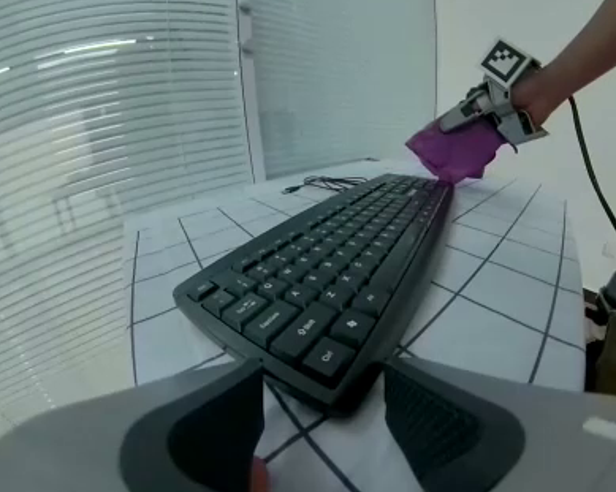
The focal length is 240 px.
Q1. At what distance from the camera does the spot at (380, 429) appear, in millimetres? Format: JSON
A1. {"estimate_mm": 88}

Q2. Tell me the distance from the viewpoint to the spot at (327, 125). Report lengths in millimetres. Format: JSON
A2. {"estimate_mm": 719}

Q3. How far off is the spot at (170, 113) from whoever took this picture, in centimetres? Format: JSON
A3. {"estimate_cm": 44.5}

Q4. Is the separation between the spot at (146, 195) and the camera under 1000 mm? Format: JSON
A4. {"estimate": true}

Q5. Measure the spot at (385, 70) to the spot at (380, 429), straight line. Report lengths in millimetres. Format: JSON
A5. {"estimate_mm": 1066}

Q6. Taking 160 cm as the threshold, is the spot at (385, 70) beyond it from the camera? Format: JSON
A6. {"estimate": false}

